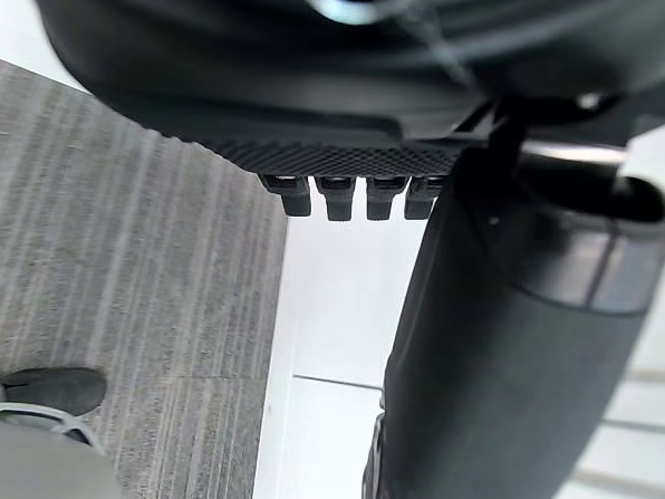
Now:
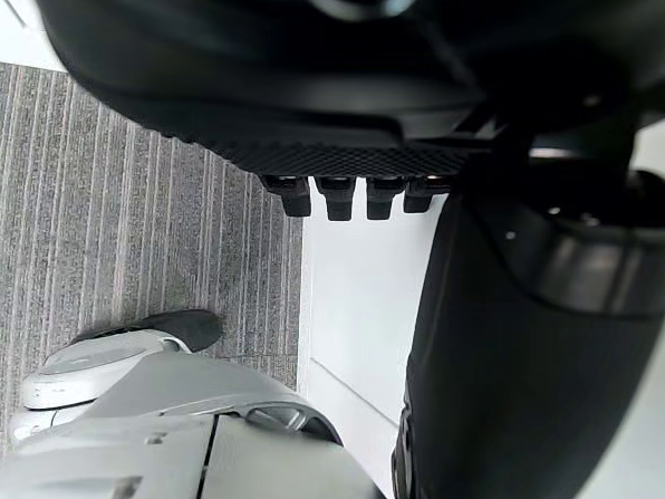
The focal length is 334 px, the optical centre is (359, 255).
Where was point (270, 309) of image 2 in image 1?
[248, 334]
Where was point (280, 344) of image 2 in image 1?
[253, 367]
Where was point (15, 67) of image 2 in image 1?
[39, 77]
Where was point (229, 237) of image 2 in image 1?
[219, 264]
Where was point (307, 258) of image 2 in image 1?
[289, 289]
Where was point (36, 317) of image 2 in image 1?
[11, 321]
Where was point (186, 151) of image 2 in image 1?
[191, 183]
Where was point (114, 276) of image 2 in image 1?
[104, 288]
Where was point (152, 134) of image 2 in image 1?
[164, 163]
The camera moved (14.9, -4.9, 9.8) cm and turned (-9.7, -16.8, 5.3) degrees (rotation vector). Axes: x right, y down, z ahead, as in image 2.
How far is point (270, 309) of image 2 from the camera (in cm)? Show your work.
In image 1: (248, 334)
Lens distortion: small
Corrected for the turn = (248, 334) rotated by (9.7, 16.8, -5.3) degrees = (356, 278)
Parallax in x = 356 - 270 = 86 px
Pixels from centre = 356 - 359 = -3 px
Depth = (focal length * move right - pixels from centre * move ahead) / parallax = (334 * 14.9 - (-3) * 9.8) / 86 = (4976.6 - (-29.4)) / 86 = 5006 / 86 = 58.2 cm
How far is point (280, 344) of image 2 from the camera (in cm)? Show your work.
In image 1: (253, 367)
Lens distortion: small
Corrected for the turn = (253, 367) rotated by (9.7, 16.8, -5.3) degrees = (364, 307)
Parallax in x = 364 - 280 = 84 px
Pixels from centre = 364 - 359 = 5 px
Depth = (focal length * move right - pixels from centre * move ahead) / parallax = (334 * 14.9 - 5 * 9.8) / 84 = (4976.6 - 49) / 84 = 4927.6 / 84 = 58.7 cm
